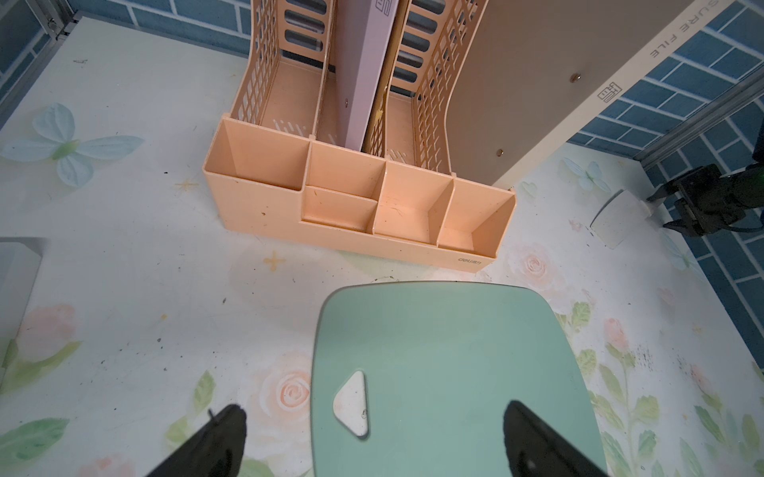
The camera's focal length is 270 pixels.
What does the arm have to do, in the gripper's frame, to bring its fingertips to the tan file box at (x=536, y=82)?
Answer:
16.9 centimetres to the right, 11.2 centimetres up and 25.9 centimetres forward
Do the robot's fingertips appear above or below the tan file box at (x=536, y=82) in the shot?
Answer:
below
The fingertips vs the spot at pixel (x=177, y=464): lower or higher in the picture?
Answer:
higher
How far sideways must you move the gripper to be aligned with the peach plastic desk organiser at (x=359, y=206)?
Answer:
1.6 centimetres to the left
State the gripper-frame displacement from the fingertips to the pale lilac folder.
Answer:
0.9 centimetres to the left, 10.8 centimetres up and 20.7 centimetres forward
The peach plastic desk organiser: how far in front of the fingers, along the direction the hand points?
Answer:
22.6 centimetres
